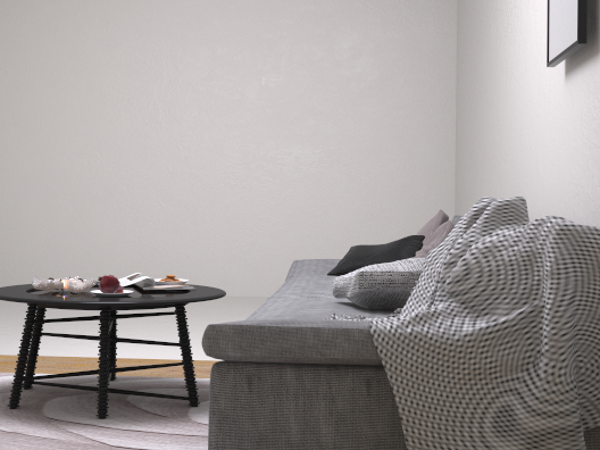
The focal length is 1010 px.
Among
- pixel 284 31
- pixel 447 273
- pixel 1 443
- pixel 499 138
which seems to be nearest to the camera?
pixel 447 273

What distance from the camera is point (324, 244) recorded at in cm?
878

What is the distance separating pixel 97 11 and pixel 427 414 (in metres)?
7.15

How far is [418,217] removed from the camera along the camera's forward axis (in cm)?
873

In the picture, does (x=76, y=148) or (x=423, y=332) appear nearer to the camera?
(x=423, y=332)

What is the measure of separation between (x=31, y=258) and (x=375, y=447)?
272 inches

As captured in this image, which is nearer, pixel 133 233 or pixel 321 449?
pixel 321 449

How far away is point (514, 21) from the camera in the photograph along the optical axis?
5.23 meters

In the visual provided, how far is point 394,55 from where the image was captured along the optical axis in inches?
343

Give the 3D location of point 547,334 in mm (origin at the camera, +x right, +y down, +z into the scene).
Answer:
(590, 261, 2426)

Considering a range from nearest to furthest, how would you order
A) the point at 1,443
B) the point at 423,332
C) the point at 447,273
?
the point at 423,332
the point at 447,273
the point at 1,443

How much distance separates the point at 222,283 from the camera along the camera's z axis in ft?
29.1

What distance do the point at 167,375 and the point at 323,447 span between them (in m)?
2.22

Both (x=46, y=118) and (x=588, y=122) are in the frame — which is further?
(x=46, y=118)

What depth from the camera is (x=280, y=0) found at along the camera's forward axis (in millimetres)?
8771

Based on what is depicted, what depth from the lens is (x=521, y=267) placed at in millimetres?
2559

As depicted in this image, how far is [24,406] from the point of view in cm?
388

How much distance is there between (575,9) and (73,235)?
6360 mm

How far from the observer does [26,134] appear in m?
8.95

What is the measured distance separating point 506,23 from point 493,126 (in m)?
0.74

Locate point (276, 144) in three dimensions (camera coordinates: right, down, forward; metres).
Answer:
(-0.21, -0.70, 8.80)

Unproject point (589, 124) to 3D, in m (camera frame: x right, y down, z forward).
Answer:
(0.99, -0.34, 3.44)

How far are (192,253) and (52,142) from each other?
1603 millimetres
